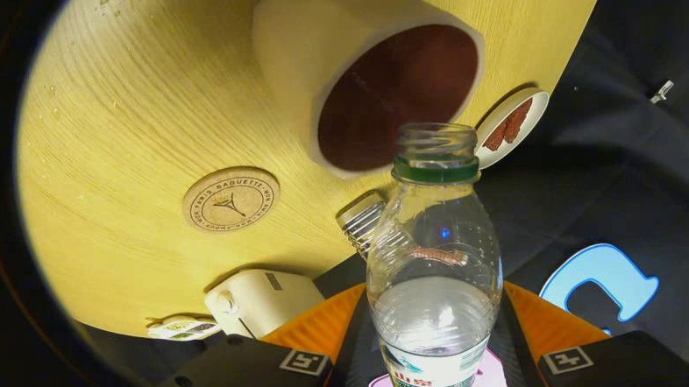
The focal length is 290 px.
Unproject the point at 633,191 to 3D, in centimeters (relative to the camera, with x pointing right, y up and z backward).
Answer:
(74.4, -1.8, -47.2)

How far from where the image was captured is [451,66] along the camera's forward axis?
0.111m

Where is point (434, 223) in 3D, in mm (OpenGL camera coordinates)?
(30, -12, -95)

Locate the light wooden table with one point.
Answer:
(131, 68)

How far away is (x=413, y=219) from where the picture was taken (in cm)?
9.9

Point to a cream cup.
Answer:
(364,73)

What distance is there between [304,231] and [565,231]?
22.39 inches

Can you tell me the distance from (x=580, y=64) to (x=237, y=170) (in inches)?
39.93

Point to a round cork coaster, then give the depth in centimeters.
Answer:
[230, 199], 25.4 centimeters

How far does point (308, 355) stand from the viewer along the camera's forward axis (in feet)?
0.268

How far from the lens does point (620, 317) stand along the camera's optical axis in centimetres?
38.6

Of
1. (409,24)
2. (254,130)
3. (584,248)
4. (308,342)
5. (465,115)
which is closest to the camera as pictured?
(409,24)

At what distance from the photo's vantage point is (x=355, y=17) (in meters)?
0.080

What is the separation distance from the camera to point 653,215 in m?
0.425

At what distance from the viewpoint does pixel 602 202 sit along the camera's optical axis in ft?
1.640

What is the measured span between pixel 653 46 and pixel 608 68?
211 millimetres

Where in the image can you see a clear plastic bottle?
(434, 252)

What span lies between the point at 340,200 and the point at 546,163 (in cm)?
55.1

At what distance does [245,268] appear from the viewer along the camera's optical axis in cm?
37.2

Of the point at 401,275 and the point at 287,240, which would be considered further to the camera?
the point at 287,240

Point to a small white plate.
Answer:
(513, 123)

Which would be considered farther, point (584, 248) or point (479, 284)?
point (584, 248)
